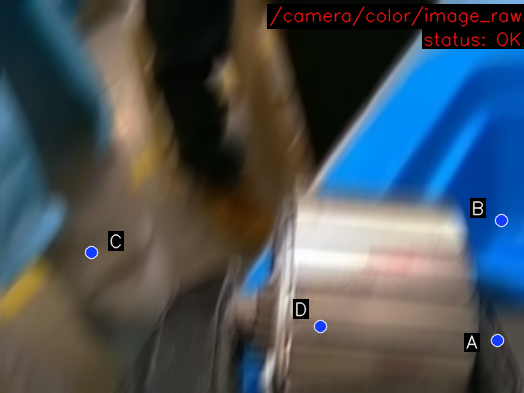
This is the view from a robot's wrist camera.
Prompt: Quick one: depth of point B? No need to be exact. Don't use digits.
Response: eighteen centimetres

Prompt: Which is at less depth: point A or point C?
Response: point A

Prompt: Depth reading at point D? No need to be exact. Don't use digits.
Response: eight centimetres

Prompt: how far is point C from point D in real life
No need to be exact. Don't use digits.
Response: seventy-five centimetres

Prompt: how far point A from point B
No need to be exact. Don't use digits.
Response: eleven centimetres

